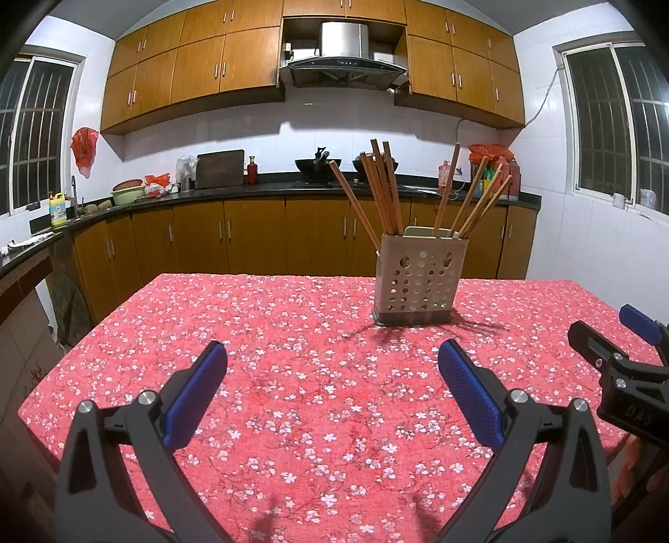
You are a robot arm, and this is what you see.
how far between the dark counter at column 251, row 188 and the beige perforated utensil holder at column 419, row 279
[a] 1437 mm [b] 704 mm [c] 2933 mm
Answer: [a] 1437 mm
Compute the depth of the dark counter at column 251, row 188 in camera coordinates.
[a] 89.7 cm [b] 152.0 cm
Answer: [b] 152.0 cm
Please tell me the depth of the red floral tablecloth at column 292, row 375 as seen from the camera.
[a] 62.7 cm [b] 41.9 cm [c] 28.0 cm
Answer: [c] 28.0 cm
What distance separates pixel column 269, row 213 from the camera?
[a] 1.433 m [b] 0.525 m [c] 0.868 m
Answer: [a] 1.433 m
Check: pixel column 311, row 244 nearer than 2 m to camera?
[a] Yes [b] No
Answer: [a] Yes
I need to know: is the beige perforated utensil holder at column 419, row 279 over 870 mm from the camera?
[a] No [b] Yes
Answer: [a] No
